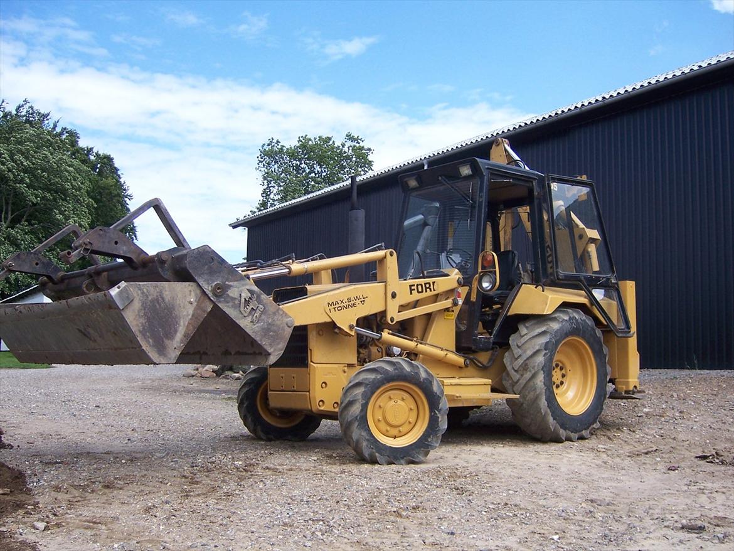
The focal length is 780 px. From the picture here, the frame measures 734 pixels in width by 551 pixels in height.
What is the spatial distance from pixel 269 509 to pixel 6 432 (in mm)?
5923

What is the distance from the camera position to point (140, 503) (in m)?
5.37

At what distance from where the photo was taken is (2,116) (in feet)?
142

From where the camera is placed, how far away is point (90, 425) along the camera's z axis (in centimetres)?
1048

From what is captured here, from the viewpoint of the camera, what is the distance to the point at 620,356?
9422 mm

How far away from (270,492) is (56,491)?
1.59m

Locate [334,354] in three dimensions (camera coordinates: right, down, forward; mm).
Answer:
(-305, 748, 7324)

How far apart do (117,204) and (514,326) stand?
156ft

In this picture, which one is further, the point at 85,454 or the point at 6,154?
the point at 6,154

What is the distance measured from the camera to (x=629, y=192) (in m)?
15.2

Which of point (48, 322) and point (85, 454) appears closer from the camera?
point (48, 322)

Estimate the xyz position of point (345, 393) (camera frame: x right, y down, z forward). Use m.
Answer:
(-0.19, 1.02, 6.74)

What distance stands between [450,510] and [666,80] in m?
11.2

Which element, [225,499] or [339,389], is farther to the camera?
[339,389]

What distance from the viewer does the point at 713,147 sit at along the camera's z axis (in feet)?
45.4

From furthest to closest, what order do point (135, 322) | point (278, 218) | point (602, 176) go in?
1. point (278, 218)
2. point (602, 176)
3. point (135, 322)

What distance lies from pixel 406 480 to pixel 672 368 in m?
9.81

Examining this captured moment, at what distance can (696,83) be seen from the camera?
14.0 metres

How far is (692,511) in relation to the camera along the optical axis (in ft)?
17.4

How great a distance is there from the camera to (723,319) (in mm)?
13461

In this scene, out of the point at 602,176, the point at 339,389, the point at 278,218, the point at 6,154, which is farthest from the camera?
the point at 6,154

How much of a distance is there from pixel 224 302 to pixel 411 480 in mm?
1999

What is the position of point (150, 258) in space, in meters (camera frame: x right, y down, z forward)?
(-1.65, -0.13, 5.92)
